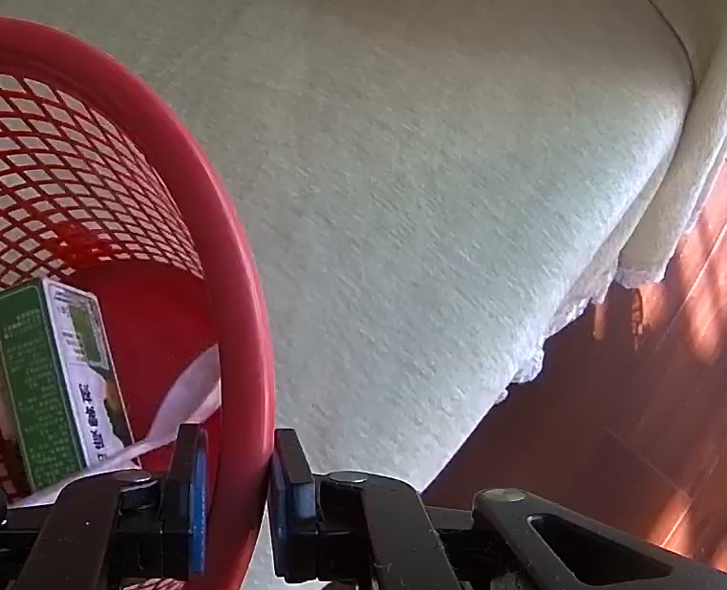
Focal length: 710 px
Distance, the box at (56, 377) to the point at (514, 468)?
(A) 2908 mm (B) 1692 mm (C) 984 mm (D) 572 mm
D
So how far away from us is the box at (56, 377) in this picture?
(A) 272 mm (B) 529 mm
A
i need the depth for the point at (125, 219)
(A) 161 mm (B) 256 mm (C) 648 mm (D) 407 mm
B
